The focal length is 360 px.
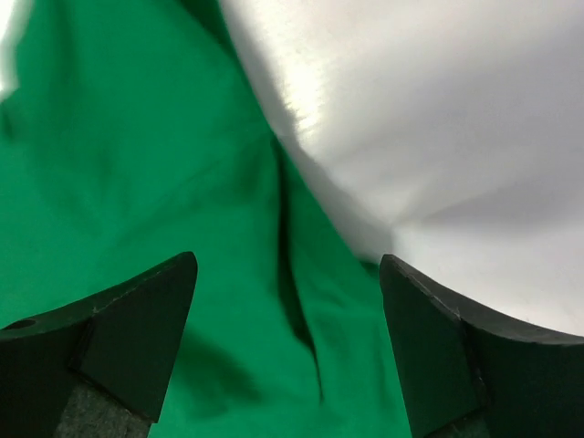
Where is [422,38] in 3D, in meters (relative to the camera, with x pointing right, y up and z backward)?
(0.045, 0.066, -0.131)

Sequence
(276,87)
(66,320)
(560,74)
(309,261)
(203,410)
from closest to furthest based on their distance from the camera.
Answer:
(66,320) < (560,74) < (276,87) < (309,261) < (203,410)

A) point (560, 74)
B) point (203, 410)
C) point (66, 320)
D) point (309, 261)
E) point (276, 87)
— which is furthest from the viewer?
point (203, 410)

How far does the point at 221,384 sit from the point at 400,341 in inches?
6.33

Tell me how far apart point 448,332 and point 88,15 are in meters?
0.192

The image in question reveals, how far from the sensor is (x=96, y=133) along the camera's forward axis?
187 millimetres

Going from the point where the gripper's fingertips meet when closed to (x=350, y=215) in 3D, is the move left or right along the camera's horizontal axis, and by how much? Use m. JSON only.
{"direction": "right", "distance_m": 0.029}

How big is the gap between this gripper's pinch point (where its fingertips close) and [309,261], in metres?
0.034

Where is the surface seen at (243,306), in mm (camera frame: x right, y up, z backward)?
(-32, -51, -206)

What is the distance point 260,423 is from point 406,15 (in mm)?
252

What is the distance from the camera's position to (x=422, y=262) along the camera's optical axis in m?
0.168

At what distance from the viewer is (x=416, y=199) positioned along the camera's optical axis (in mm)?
157

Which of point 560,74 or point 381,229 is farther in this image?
point 381,229

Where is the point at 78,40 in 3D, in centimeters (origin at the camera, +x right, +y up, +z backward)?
(-10.4, 8.3, -16.7)

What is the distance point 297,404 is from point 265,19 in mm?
217

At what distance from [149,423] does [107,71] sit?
0.153 meters

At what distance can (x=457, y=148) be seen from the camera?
0.143 meters

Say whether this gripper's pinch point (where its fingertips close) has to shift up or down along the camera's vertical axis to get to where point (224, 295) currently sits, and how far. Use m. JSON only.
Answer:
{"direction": "down", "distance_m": 0.026}

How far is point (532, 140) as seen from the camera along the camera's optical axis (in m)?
0.135

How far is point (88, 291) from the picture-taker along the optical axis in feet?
0.777

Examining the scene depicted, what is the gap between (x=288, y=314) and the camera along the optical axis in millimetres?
202

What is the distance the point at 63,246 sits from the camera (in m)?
0.226

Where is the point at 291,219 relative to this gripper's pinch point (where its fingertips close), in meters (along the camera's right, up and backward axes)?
(0.001, 0.017, -0.026)

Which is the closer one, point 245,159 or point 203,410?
point 245,159

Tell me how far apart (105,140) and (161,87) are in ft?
0.155

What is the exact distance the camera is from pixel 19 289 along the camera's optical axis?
0.260m

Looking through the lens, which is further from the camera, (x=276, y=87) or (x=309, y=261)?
(x=309, y=261)
